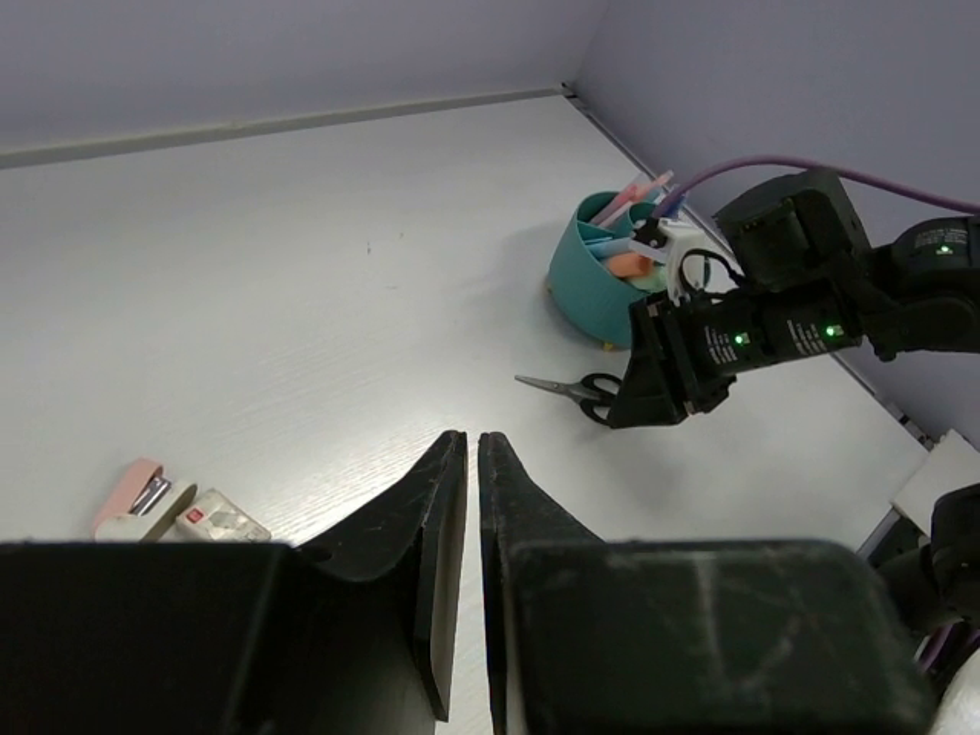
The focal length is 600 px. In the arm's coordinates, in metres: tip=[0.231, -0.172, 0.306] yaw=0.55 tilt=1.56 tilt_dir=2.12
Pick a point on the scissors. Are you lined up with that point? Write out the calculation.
Scissors: at (587, 391)
Spot straight below the gripper: (343, 684)
Gap right in the picture ≈ 0.189 m
Gap up in the picture ≈ 0.266 m
Picture right, in the arm's axes = (cos(yaw), sin(yaw)) = (cos(0.55), sin(0.55)) = (0.853, 0.523)
Picture up, in the arm's axes = (-sin(yaw), cos(yaw)) = (-0.523, 0.853)
Move = gap right × picture right + gap up × picture up = 0.189 × (0.853, 0.523) + 0.266 × (-0.523, 0.853) = (0.022, 0.326) m
Target = tip + move = (0.231, -0.172) + (0.022, 0.326) = (0.253, 0.154) m
Distance to move = √(0.022² + 0.326²) = 0.327 m
Lined up (within 0.02 m)? 0.327 ≥ 0.02, so no
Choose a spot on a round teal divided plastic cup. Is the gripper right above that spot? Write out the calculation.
Round teal divided plastic cup: at (593, 299)
Spot straight below the gripper: (343, 684)
Gap right in the picture ≈ 0.176 m
Gap up in the picture ≈ 0.329 m
Picture right, in the arm's axes = (cos(yaw), sin(yaw)) = (cos(0.55), sin(0.55)) = (0.853, 0.523)
Picture up, in the arm's axes = (-sin(yaw), cos(yaw)) = (-0.523, 0.853)
Move = gap right × picture right + gap up × picture up = 0.176 × (0.853, 0.523) + 0.329 × (-0.523, 0.853) = (-0.022, 0.373) m
Target = tip + move = (0.231, -0.172) + (-0.022, 0.373) = (0.209, 0.201) m
Distance to move = √((-0.022)² + 0.373²) = 0.374 m
Lined up (within 0.02 m)? 0.374 ≥ 0.02, so no
